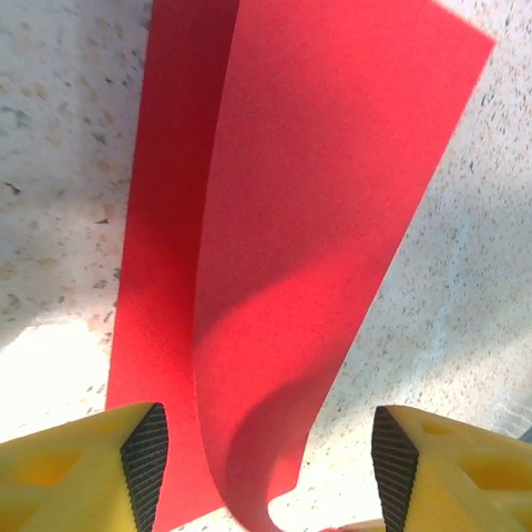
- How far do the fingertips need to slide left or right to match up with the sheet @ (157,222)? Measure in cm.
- 3.1 centimetres to the left
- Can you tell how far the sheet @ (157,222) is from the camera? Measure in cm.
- ~11.8 centimetres
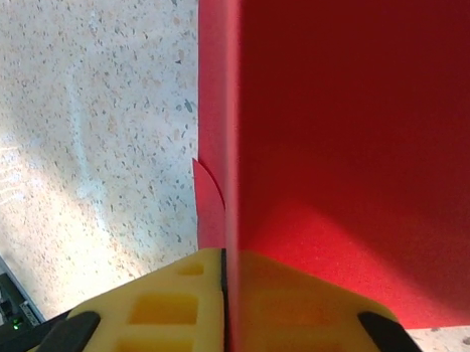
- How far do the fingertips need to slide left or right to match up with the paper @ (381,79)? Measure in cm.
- 3.2 centimetres to the right
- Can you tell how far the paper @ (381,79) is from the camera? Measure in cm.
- ~8.1 centimetres
